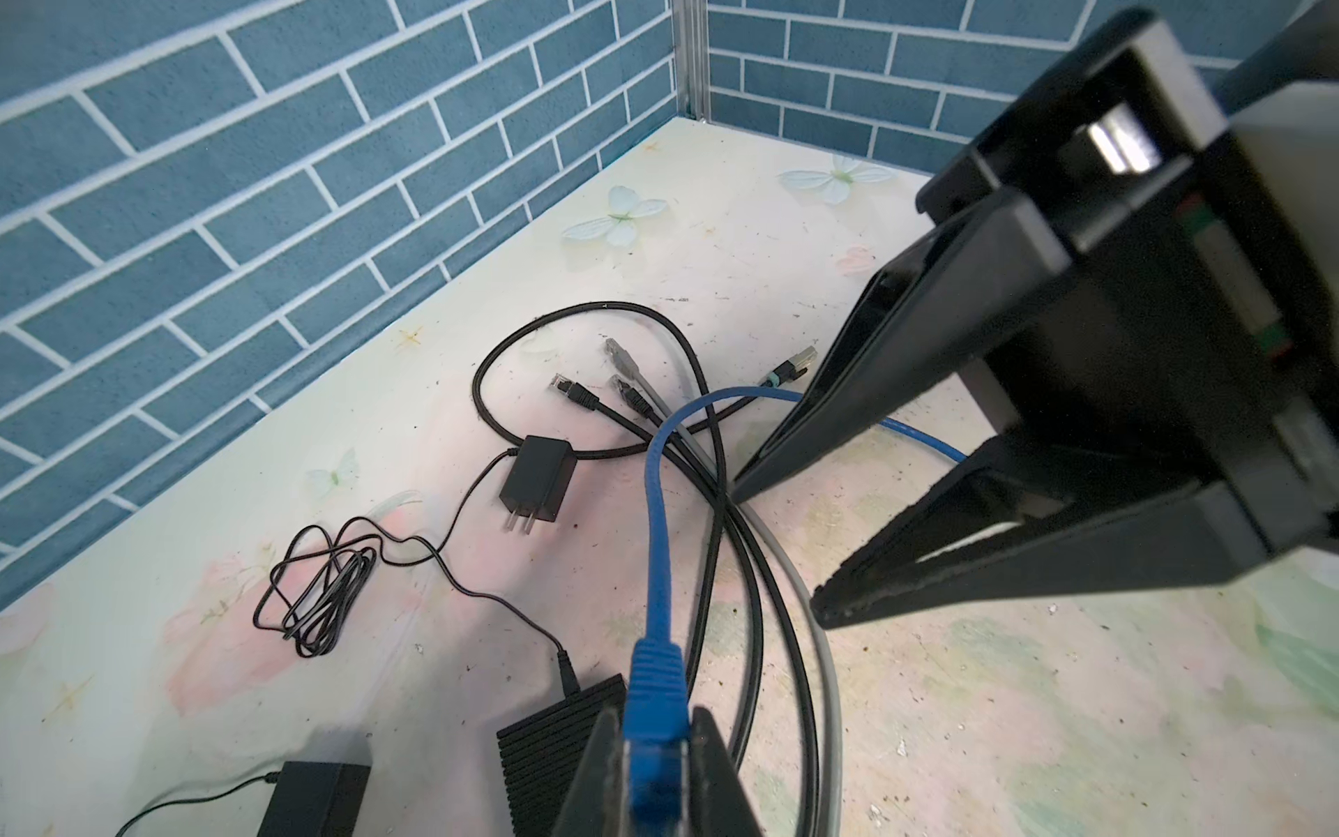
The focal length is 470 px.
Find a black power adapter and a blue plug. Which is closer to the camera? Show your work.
Black power adapter: pixel (537, 478), depth ≈ 31.7 cm
Blue plug: pixel (655, 696), depth ≈ 9.2 cm
Comparison: 9.2 < 31.7
Closer: blue plug
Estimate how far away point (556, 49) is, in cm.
50.0
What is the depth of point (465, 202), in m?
0.504
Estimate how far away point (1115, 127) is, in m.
0.084
